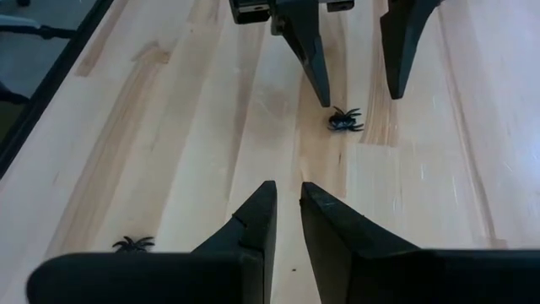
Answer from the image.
How far does the point at (495, 215) lie from the point of view of this shot?
A) 19.5 cm B) 28.7 cm
-> A
is the point at (90, 190) behind the point at (18, 57) depth-wise
A) No B) Yes
-> A
Distance of the point at (280, 252) from the lens?
A) 18.8 cm B) 11.0 cm
-> A
